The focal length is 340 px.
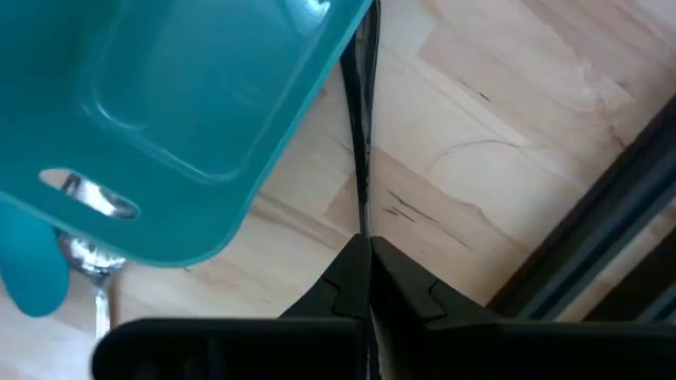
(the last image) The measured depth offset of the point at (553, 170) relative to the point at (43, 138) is 5 cm.
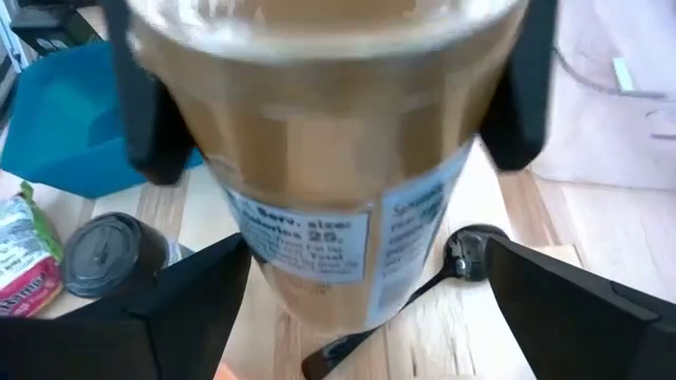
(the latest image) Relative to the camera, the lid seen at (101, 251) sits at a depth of 17 cm.
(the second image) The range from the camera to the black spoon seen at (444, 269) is 24 cm.
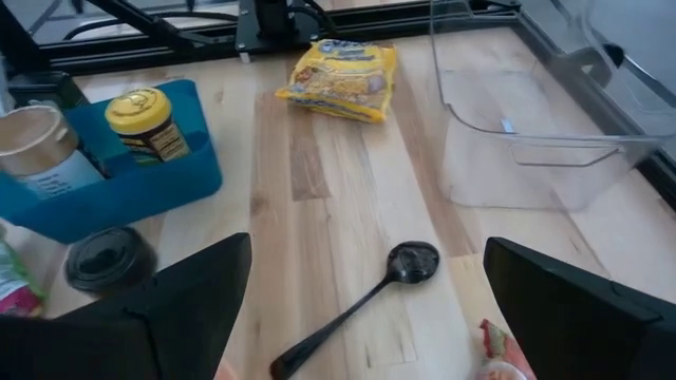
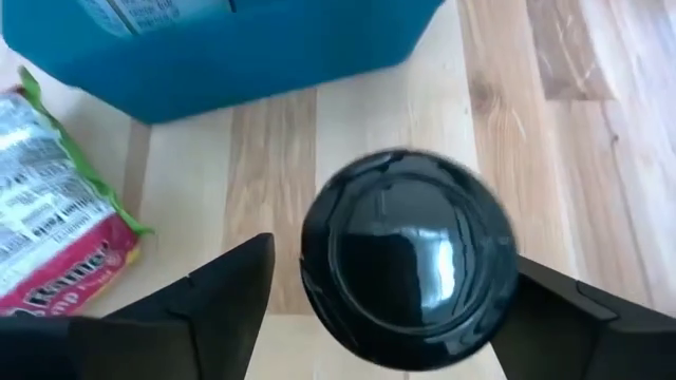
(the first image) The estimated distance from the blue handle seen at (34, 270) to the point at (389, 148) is 19 cm.
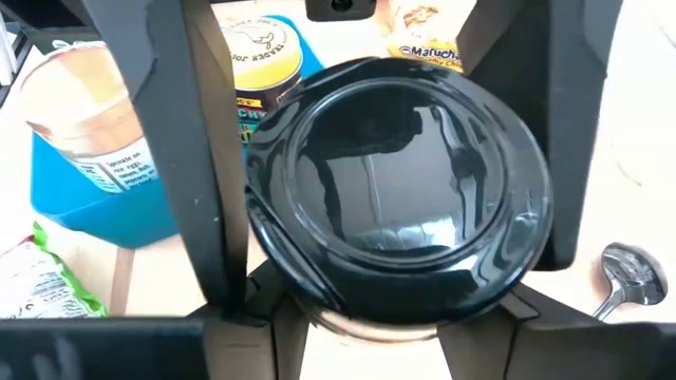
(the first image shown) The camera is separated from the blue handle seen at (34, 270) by 17 cm.
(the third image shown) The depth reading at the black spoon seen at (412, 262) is 30 cm.
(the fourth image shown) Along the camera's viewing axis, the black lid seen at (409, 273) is 6 cm out.
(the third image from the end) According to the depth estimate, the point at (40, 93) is 36 cm from the camera.
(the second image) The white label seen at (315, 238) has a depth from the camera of 6 cm.
